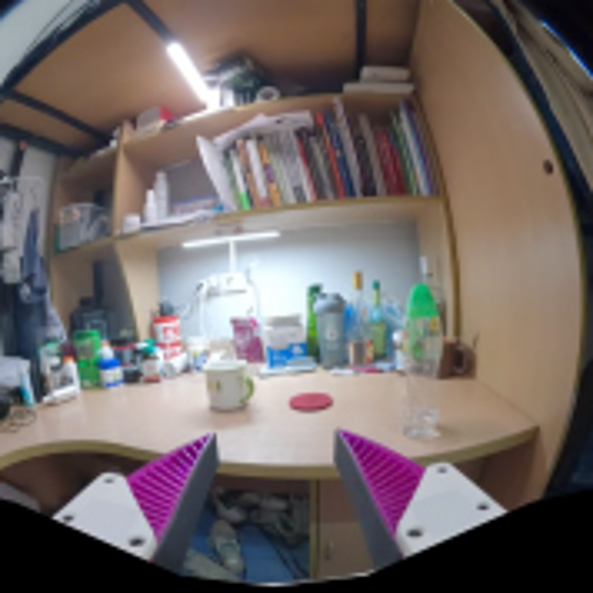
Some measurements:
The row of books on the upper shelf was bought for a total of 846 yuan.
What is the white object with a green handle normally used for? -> Drinking
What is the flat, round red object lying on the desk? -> A coaster
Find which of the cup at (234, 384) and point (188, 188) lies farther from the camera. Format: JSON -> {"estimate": "point (188, 188)"}
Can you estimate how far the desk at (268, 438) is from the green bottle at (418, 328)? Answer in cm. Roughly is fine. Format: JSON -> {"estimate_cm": 29}
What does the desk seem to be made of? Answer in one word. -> Wood
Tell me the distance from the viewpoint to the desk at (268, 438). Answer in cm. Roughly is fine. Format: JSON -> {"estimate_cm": 43}
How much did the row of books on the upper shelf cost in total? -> The row of books cost 846 yuan in total.
